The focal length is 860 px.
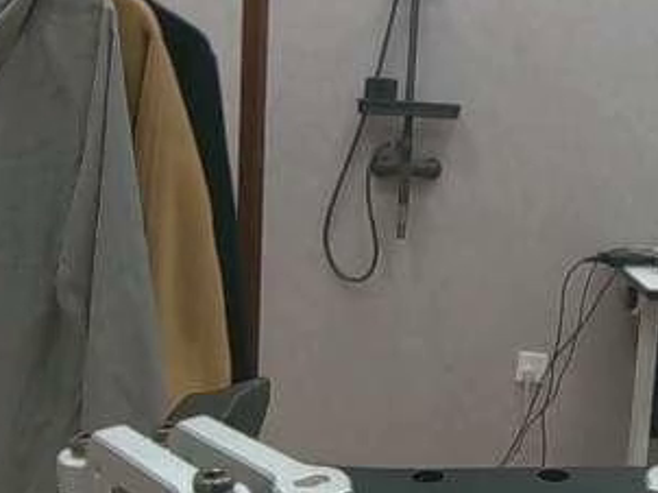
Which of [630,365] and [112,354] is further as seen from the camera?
[630,365]

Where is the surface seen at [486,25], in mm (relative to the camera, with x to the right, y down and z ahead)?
(427, -597, 2258)

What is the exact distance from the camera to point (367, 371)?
2.450 meters

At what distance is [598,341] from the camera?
2.323 meters

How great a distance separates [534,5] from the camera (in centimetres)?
223.5

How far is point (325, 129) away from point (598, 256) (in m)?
0.804

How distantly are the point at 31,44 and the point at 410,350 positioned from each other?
5.576 ft

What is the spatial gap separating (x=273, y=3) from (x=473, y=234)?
0.832 metres

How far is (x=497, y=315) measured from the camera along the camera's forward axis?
2.383 m

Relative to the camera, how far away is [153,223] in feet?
3.070

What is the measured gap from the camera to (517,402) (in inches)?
95.16

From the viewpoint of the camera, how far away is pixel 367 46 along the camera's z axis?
2.304 meters

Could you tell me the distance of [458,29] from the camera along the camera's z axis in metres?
2.269

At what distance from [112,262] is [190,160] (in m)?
0.194

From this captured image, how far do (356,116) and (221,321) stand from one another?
1.399 meters

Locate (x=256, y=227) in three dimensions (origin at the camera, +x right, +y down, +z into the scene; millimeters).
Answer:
(-129, -35, 1597)

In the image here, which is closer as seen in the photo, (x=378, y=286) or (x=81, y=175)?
(x=81, y=175)

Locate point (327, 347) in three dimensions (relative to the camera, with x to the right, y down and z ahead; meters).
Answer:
(0.003, 0.283, 2.451)

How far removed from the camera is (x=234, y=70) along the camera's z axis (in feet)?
7.673

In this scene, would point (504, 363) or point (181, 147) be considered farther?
point (504, 363)

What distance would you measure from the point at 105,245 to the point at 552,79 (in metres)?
1.715
